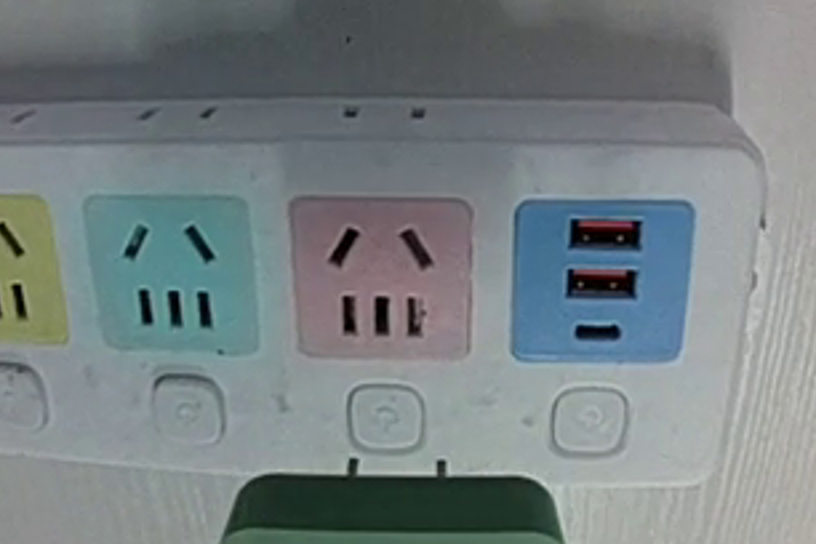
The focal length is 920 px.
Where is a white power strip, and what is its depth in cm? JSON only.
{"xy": [270, 284], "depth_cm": 17.7}
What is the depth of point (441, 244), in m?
0.171
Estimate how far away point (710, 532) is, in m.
0.223
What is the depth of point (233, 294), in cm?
17.9
